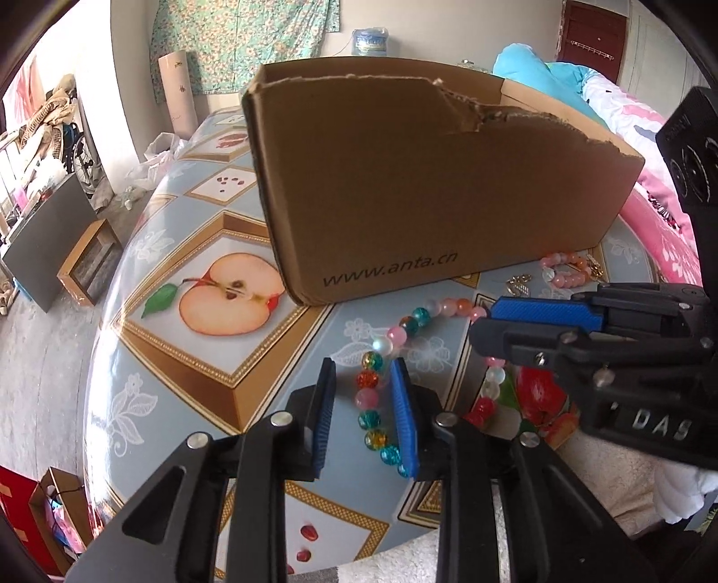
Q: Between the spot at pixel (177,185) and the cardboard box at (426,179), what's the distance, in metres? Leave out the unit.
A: 0.284
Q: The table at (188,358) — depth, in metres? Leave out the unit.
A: 0.129
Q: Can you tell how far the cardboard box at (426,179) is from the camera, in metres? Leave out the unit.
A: 0.099
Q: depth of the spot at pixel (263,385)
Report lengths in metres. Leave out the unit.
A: 0.125
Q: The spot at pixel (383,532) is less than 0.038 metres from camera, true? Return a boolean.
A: False
